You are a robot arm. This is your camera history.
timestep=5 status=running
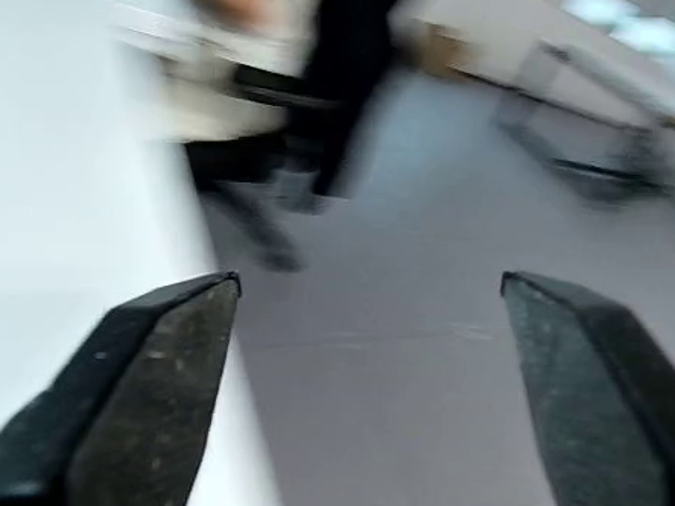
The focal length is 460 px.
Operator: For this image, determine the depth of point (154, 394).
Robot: 2.7 inches
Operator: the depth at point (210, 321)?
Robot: 3.4 inches
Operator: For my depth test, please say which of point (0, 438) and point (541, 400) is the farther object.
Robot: point (541, 400)
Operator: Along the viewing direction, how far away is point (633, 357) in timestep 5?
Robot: 2.3 inches
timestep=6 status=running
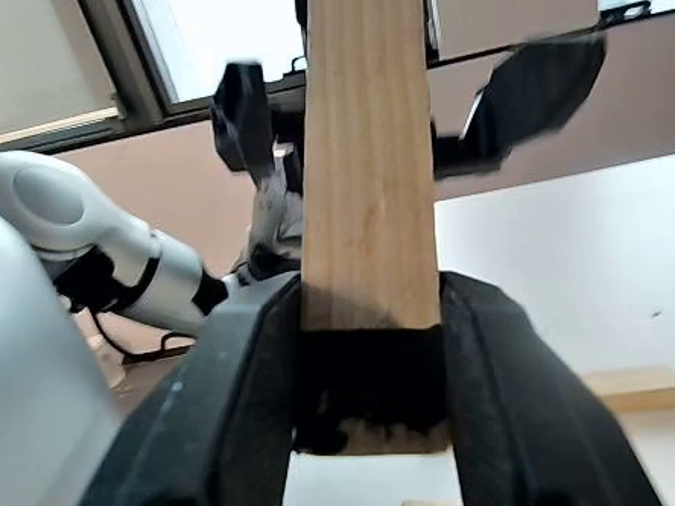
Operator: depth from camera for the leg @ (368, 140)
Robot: 4.1 inches
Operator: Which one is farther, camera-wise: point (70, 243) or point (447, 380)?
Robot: point (70, 243)
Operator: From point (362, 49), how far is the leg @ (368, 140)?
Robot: 0.9 inches
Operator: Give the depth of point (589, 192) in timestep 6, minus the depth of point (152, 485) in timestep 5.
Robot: 26.5 inches
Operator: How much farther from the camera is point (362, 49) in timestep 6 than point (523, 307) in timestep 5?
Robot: 1.0 inches
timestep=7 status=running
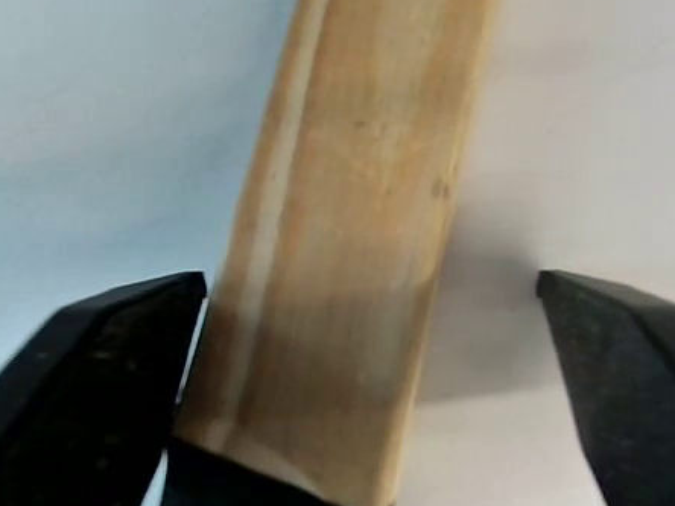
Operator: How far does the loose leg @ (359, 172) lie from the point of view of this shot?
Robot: 3.5 inches
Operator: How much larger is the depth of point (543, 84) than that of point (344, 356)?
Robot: 0.8 inches
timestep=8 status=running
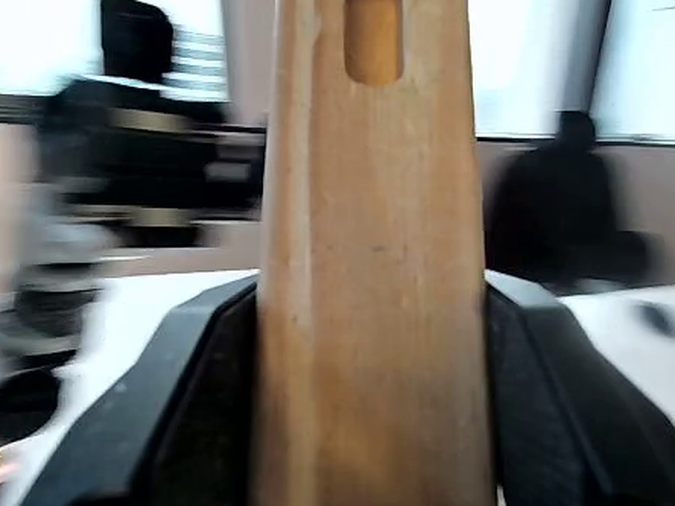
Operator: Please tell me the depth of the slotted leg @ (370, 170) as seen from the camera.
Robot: 3.2 inches
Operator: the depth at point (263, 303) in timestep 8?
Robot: 3.1 inches
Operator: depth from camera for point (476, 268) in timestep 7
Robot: 3.8 inches
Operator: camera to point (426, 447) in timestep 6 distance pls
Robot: 3.4 inches
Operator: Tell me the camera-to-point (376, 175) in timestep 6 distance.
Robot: 4.0 inches
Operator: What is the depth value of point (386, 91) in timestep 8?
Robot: 3.3 inches
